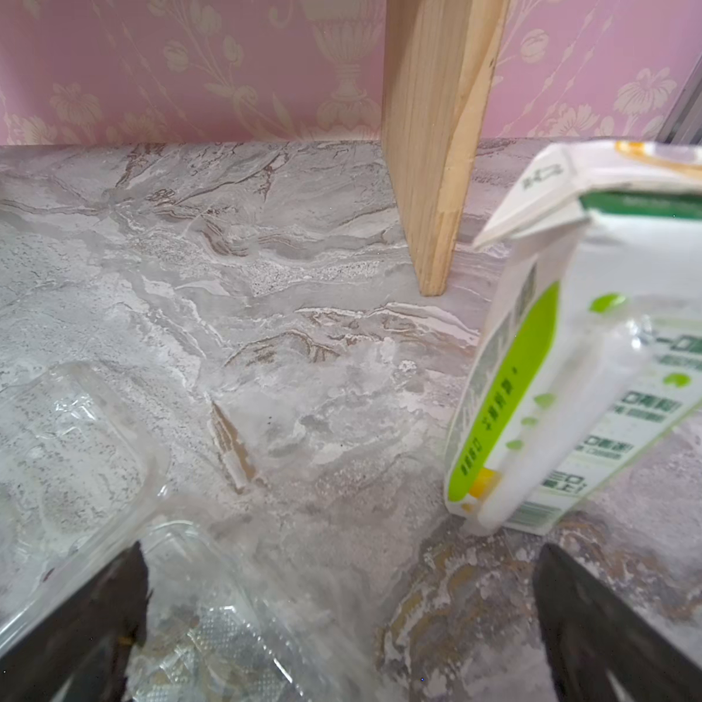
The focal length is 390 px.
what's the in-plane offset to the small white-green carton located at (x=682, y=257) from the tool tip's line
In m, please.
Right: 0.055 m, up: 0.071 m.
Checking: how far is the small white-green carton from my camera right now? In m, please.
0.063 m.
